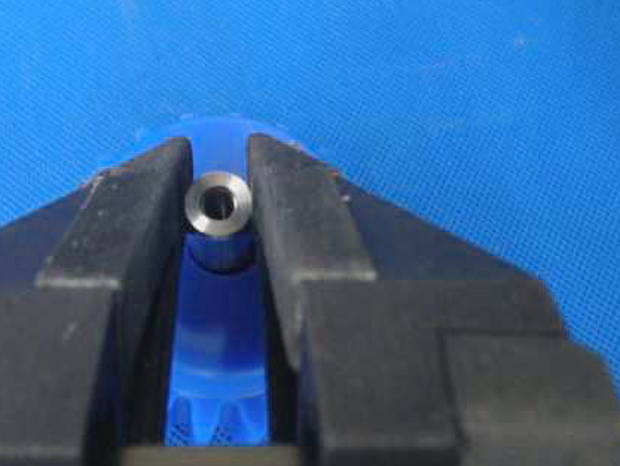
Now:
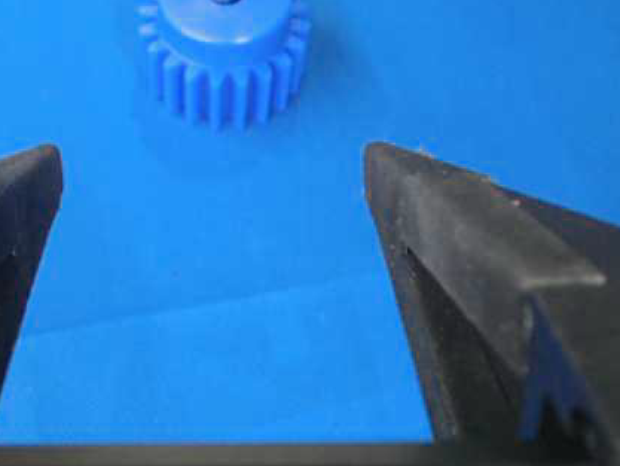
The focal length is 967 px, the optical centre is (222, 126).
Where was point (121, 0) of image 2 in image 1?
[27, 163]
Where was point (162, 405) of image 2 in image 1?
out of view
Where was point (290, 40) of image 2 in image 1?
hidden
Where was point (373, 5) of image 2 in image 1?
[486, 169]
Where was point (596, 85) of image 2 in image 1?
out of view
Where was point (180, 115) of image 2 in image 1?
hidden
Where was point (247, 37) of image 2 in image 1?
hidden
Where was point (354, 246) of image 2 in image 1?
out of view
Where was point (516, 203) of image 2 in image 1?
on the gripper
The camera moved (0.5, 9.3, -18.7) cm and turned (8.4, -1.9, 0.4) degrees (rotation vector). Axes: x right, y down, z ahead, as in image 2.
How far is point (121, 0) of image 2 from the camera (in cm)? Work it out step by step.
Match in image 1: (27, 163)
Lens distortion: small
Corrected for the turn = (27, 163) rotated by (-8.4, 1.9, -0.4) degrees = (58, 307)
Disparity in y = 307 - 0 = 307 px
Pixels from centre = 307 - 126 = 181 px
Depth = (focal length * move down - pixels from centre * move ahead) / disparity = (967 * 9.3 - 181 * (-18.7)) / 307 = (8993.1 - (-3384.7)) / 307 = 12377.8 / 307 = 40.3 cm
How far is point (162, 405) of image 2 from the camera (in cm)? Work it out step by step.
Match in image 1: out of view, so can't triangulate
Depth: about 30.5 cm
